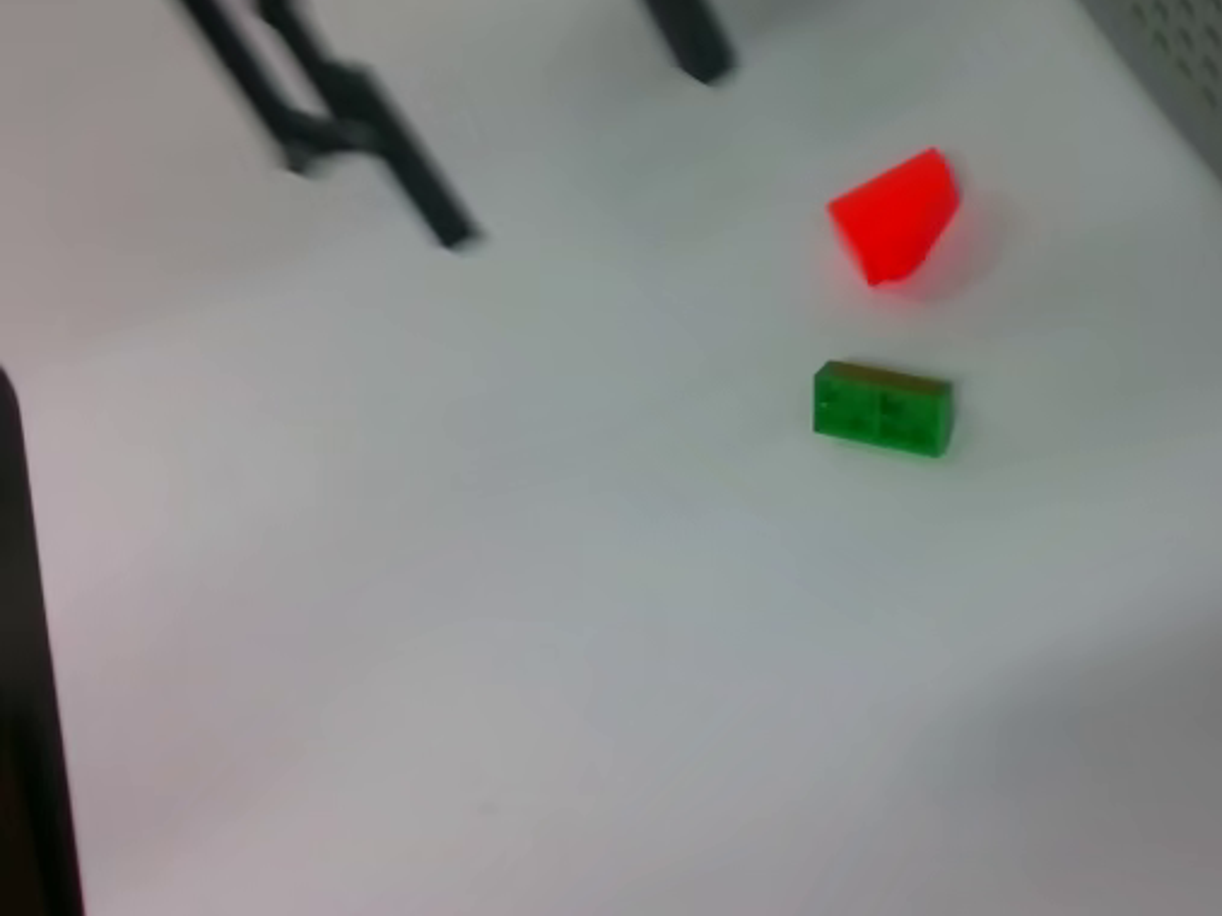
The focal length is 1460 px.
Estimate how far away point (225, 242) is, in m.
0.43
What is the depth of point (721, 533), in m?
0.34
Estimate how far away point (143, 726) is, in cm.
35.6
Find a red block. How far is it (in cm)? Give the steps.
Location: (895, 213)
Endpoints: (849, 251), (958, 190)
Span in pixels = √((958 − 849)² + (251 − 190)²) = 125 px
Physical span ≈ 3.3 cm
Depth = focal length × physical span ÷ span in pixels = 1460 × 3.3 ÷ 125 = 38.5 cm
